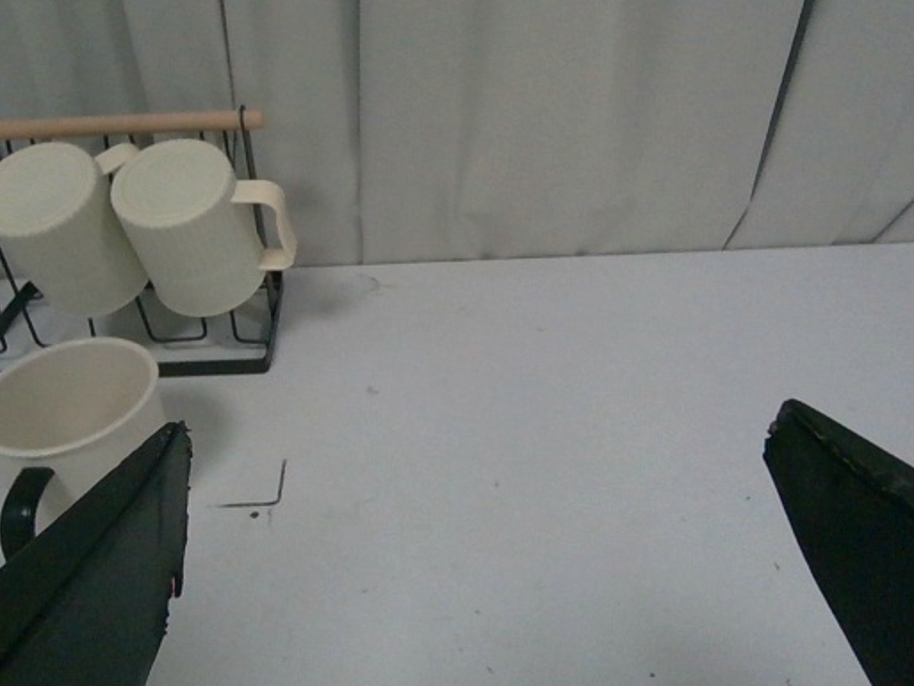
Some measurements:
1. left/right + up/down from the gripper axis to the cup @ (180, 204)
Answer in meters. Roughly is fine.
Move 0.14 meters to the left and 0.11 meters down.
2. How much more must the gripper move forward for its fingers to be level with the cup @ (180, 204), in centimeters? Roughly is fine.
Roughly 31 centimeters.
